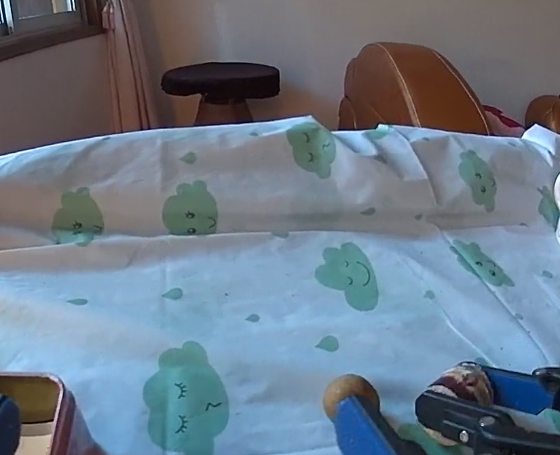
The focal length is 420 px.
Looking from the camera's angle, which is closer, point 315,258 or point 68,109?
point 315,258

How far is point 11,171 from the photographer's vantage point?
0.306m

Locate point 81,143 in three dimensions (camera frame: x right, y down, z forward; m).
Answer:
(-0.174, -0.080, 0.339)

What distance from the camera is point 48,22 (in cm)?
158.3

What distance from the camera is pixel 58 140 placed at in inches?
65.55

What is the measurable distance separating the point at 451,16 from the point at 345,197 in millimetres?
2361

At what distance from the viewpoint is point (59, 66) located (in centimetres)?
160.9

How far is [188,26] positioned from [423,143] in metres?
2.253

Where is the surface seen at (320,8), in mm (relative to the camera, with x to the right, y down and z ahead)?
(301, -1258, 2167)

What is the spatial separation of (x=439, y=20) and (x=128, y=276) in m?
2.489

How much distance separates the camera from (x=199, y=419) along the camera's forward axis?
0.183 metres

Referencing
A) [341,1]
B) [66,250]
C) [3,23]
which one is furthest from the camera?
[341,1]

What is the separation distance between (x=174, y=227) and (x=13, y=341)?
0.505 ft

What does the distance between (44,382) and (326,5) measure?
2452 mm

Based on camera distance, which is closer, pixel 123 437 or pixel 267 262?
pixel 123 437

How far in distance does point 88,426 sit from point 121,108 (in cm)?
225.6

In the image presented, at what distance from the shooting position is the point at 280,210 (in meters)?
0.339

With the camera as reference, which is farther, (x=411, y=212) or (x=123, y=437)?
(x=411, y=212)

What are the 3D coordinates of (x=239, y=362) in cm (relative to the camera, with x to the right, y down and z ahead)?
(-2.0, 7.3, 21.8)

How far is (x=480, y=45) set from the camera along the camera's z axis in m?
2.148

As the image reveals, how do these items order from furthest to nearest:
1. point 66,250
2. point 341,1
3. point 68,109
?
1. point 341,1
2. point 68,109
3. point 66,250

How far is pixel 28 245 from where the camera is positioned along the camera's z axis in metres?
0.281

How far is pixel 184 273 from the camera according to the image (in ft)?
0.924
